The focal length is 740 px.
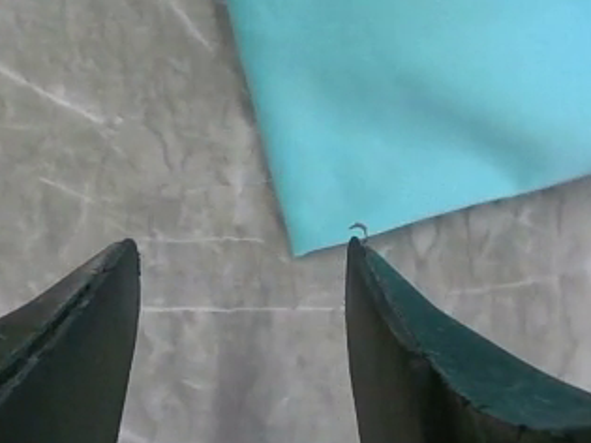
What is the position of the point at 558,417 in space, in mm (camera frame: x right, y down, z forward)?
(23, 17, 67)

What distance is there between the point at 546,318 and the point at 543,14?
9.9 centimetres

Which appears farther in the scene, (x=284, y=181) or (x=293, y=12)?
(x=284, y=181)

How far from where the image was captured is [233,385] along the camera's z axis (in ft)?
0.79

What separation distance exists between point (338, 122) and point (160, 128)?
0.06 metres

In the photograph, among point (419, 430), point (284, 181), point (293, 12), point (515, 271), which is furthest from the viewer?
point (515, 271)

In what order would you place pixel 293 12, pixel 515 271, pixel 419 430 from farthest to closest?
1. pixel 515 271
2. pixel 293 12
3. pixel 419 430

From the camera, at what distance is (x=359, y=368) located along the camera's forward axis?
129 mm

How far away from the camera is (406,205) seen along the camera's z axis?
21.7 centimetres

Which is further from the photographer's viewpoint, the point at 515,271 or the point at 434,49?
the point at 515,271

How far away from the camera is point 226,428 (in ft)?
0.80

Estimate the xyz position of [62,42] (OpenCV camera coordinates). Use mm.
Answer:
(-70, -54, 217)

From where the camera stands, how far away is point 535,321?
9.56 inches

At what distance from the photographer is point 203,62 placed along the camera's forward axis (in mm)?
221

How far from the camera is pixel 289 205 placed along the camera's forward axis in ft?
0.72

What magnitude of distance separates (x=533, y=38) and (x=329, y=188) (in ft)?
0.23

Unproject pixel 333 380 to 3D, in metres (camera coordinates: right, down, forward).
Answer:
(0.012, 0.051, 0.243)

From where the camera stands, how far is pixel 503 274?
0.24m

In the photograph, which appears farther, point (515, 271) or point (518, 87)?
point (515, 271)

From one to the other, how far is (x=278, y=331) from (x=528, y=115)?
10.1 centimetres

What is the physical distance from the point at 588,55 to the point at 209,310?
134 millimetres

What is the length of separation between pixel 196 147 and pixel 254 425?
9.3cm

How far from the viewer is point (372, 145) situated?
211mm
